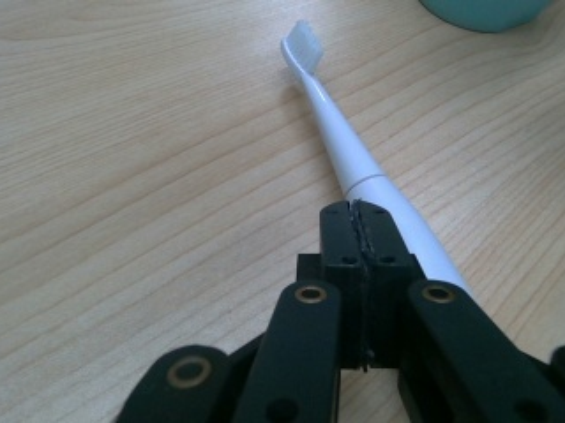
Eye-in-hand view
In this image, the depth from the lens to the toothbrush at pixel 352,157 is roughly 12.7 centimetres.
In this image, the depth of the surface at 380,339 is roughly 6.9 centimetres.
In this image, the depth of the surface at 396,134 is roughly 15.6 centimetres.
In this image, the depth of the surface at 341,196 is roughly 14.2 centimetres.
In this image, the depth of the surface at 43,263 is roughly 13.1 centimetres.
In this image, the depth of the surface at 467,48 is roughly 18.3 centimetres.
